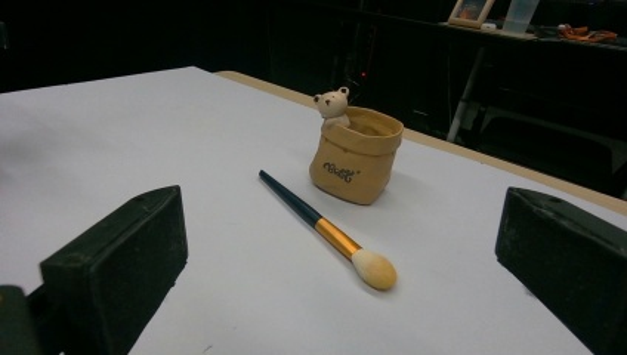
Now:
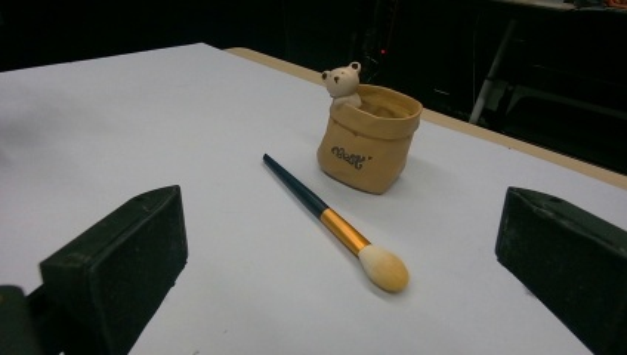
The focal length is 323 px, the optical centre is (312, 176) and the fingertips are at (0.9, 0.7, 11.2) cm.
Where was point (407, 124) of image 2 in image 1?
[391, 142]
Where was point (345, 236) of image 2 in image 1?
[338, 242]
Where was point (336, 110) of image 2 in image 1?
[327, 129]
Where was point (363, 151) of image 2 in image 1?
[352, 166]
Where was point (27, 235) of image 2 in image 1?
[30, 244]
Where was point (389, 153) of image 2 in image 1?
[375, 167]
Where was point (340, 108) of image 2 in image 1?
[331, 128]
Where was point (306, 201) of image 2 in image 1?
[301, 212]
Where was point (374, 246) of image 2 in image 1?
[366, 250]
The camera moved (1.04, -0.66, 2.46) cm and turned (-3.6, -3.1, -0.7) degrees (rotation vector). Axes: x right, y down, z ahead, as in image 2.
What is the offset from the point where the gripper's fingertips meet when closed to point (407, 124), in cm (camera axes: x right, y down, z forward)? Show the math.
In image 1: (391, 142)
Lens distortion: small
Corrected for the turn = (391, 142) rotated by (3.6, 3.1, 0.7) degrees = (411, 122)
Shift in x = 411 - 407 = 4 px, too small to triangulate
Depth by eye: about 25.7 cm
Right of the camera = (x - centre x) * depth / focal length = (407 - 312) * 25.7 / 323 = 7.6 cm
Down from the camera = (y - centre y) * depth / focal length = (124 - 176) * 25.7 / 323 = -4.1 cm
Offset = (right, down, depth) - fingertips = (7.6, -4.1, 25.7) - (0.9, 0.7, 11.2) = (6.7, -4.8, 14.5) cm
Between the fingers? no
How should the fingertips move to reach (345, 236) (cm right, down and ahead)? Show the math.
In image 1: (338, 242)
Lens distortion: small
Corrected for the turn = (338, 242) rotated by (3.6, 3.1, 0.7) degrees = (355, 222)
Shift in y = 222 - 236 = -14 px
Pixels from centre = 222 - 176 = 46 px
Depth = (focal length * move down - pixels from centre * move ahead) / shift = (323 * (-0.66) - 46 * 2.46) / (-14) = (-213.18 - 113.16) / (-14) = -326.34 / (-14) = 23.3 cm
Right of the camera = (x - centre x) * depth / focal length = (345 - 312) * 23.3 / 323 = 2.4 cm
Down from the camera = (y - centre y) * depth / focal length = (236 - 176) * 23.3 / 323 = 4.3 cm
Offset = (right, down, depth) - fingertips = (2.4, 4.3, 23.3) - (0.9, 0.7, 11.2) = (1.5, 3.6, 12.1) cm
Between the fingers? no
